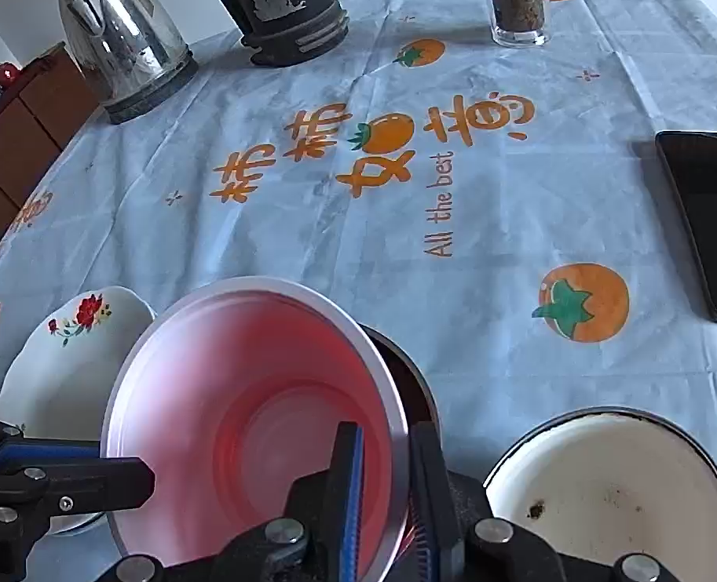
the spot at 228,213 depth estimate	38.8 centimetres
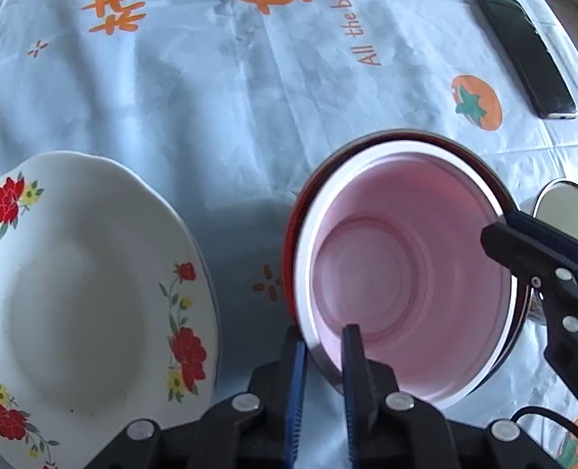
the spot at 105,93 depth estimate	19.7 centimetres
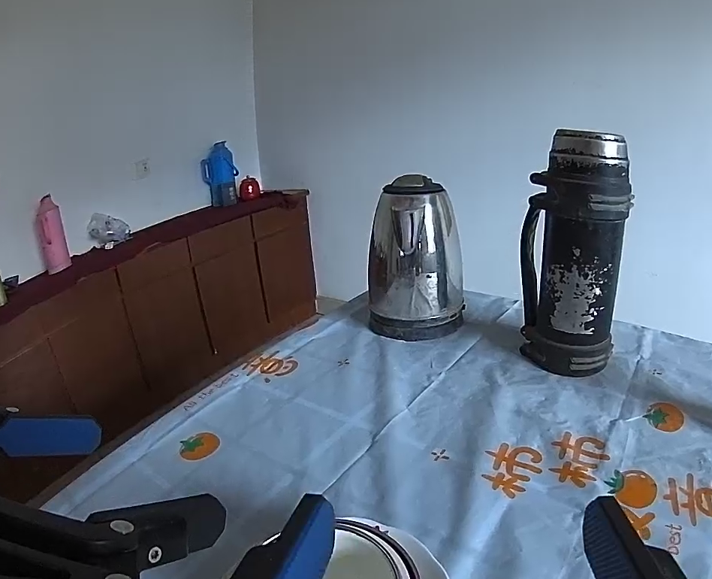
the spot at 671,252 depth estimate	149.3 centimetres
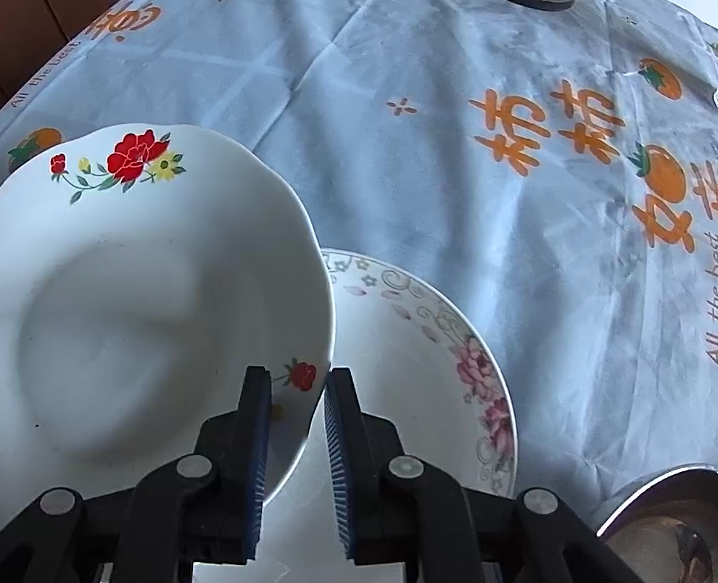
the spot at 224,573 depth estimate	15.7 centimetres
